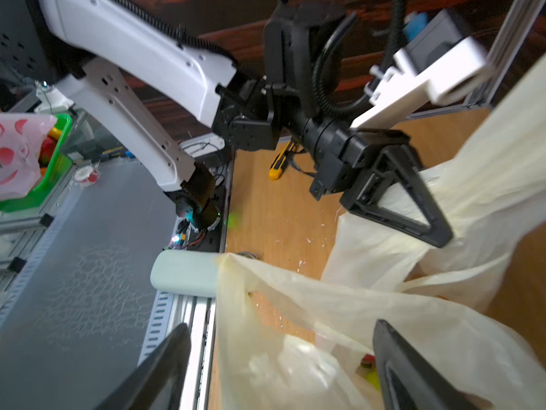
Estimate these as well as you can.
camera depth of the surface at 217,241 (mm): 513
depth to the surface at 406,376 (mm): 69
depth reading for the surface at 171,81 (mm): 250
